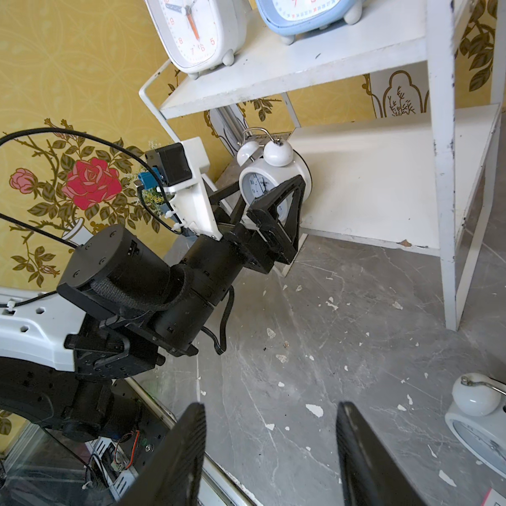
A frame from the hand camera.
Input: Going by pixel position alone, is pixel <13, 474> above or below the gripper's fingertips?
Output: below
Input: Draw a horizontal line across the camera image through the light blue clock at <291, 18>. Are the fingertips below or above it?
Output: below
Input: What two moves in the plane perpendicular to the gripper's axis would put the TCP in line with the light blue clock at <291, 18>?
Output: right by 1.7 centimetres / up by 14.1 centimetres
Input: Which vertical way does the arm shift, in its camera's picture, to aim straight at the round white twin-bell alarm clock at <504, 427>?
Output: down
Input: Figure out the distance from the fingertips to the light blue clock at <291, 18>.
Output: approximately 24.7 centimetres
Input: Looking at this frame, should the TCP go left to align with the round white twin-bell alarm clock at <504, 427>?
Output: no
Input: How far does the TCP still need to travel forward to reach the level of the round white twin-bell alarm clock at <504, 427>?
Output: approximately 9.1 centimetres
